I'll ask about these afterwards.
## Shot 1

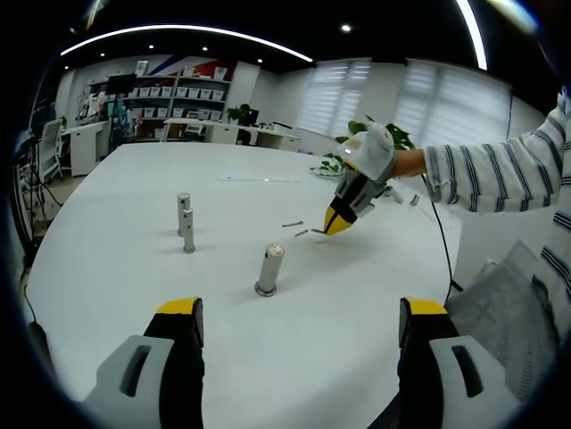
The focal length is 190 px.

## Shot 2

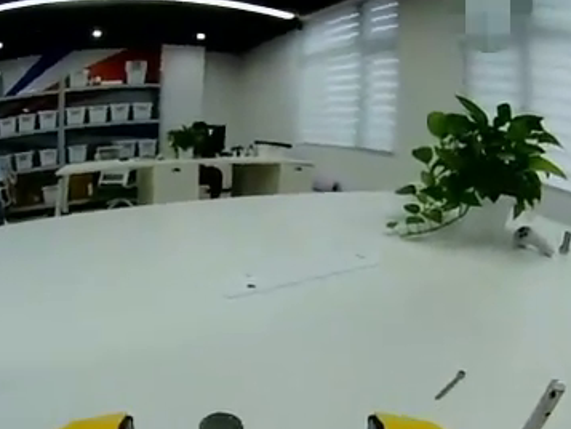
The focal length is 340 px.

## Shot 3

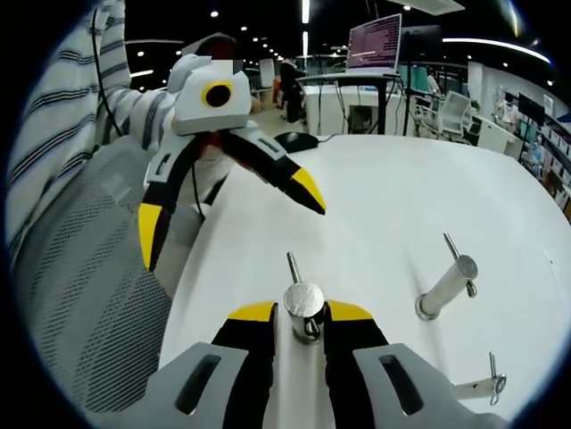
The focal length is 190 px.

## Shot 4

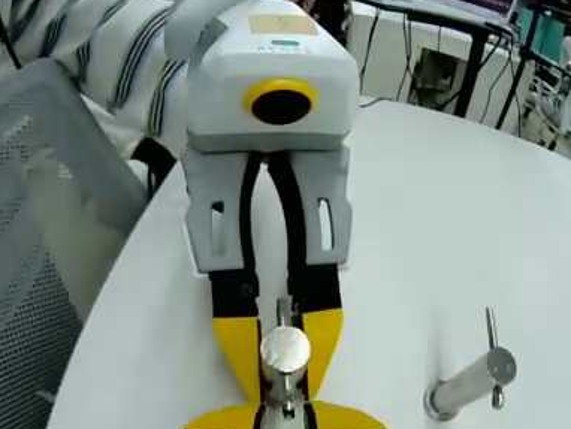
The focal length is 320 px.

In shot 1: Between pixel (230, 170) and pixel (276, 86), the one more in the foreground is pixel (230, 170).
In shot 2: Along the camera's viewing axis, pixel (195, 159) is 124 inches out.
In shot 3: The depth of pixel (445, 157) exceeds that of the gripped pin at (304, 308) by 10 inches.
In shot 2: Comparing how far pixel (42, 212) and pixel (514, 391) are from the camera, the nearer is pixel (514, 391).
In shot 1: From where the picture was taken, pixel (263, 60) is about 147 inches away.
